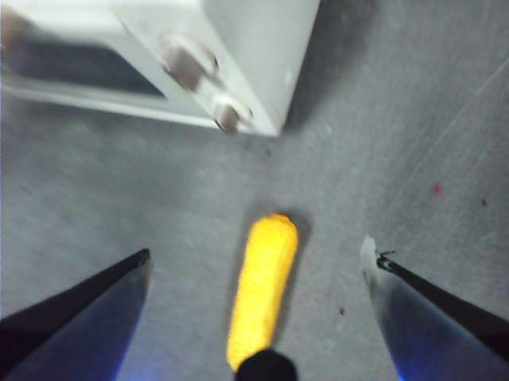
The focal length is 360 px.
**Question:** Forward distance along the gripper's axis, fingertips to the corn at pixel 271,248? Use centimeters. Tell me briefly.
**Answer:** About 14.6 centimeters, forward only.

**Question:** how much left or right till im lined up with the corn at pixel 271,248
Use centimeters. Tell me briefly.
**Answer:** From here, 0.9 centimeters right.

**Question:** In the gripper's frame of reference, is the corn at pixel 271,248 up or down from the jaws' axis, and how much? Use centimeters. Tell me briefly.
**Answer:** It's 8.2 centimeters down in the gripper's frame.

